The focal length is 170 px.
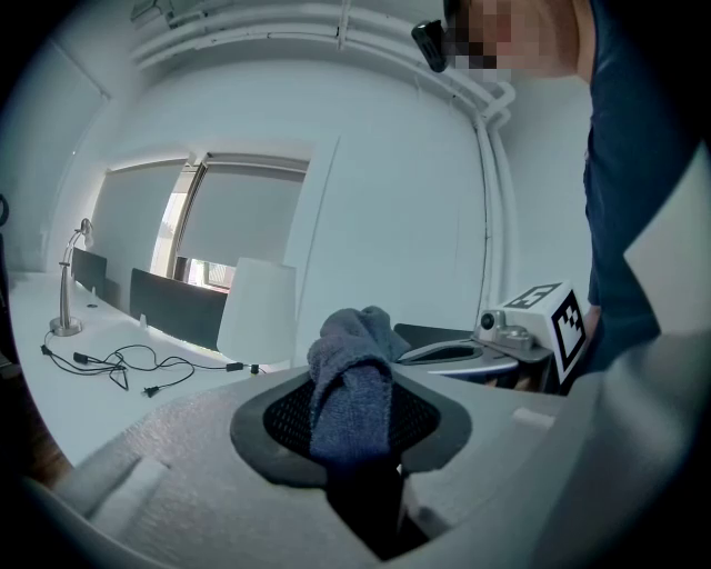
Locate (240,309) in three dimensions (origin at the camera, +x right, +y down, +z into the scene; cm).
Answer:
(-18.8, 4.4, 24.5)

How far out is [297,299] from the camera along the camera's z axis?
66.2 centimetres

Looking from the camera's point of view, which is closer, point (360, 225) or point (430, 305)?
point (360, 225)

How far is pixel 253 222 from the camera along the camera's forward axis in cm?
81.1

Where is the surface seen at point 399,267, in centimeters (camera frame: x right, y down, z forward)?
(21.0, -7.5, 77.0)

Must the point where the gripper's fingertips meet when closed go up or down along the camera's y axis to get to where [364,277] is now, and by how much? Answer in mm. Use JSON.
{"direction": "up", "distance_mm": 80}

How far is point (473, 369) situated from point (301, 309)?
0.657 metres

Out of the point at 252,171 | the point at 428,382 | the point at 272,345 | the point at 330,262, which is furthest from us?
the point at 252,171

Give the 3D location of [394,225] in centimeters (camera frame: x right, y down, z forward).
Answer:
(19.3, -27.9, 76.6)

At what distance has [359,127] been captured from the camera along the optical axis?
0.734 meters

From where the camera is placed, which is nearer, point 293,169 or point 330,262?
point 330,262

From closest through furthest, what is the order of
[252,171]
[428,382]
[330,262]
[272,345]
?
[428,382] < [272,345] < [330,262] < [252,171]

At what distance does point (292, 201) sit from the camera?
2.777 ft

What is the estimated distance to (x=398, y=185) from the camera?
0.772 m

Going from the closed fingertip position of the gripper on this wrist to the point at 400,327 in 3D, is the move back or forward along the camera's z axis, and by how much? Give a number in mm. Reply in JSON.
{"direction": "forward", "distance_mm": 516}

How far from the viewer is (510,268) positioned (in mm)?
833

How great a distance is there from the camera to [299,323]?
0.674 m

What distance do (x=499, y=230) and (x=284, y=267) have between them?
121.2cm

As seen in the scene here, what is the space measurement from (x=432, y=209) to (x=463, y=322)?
66.6cm

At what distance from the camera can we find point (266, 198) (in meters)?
0.820

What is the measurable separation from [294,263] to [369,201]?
17.45 inches

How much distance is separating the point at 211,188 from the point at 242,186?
0.221m

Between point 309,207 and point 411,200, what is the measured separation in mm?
510

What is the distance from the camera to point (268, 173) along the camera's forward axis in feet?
2.672

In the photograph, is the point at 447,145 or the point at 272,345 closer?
the point at 272,345

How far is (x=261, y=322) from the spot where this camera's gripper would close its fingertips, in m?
0.217

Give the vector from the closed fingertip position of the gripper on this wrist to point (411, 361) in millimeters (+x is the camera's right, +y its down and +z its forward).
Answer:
(39, 11, 16)
